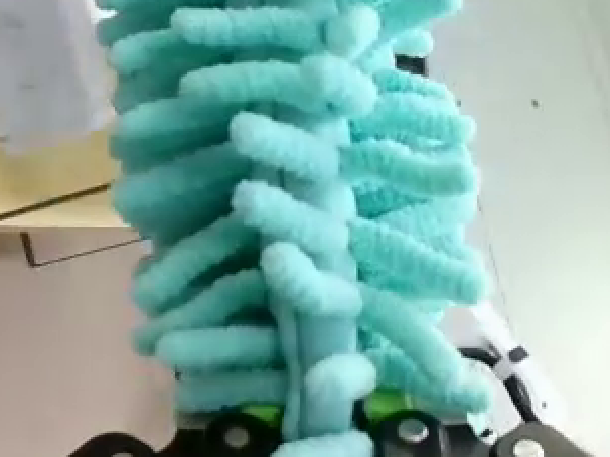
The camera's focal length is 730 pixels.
the spot at pixel (540, 103) to the fluffy teal duster located at (284, 31) straight line: 361 cm.
the spot at pixel (502, 83) to the spot at pixel (592, 73) straight line: 48 cm.
the spot at pixel (576, 307) to the spot at pixel (17, 379) straight line: 323 cm.
the spot at pixel (282, 413) to the spot at pixel (401, 357) straight line: 2 cm.
camera depth of the fluffy teal duster located at (284, 31): 11 cm.
depth reading for the spot at pixel (282, 413): 11 cm.
measured depth of the spot at pixel (592, 73): 344 cm.
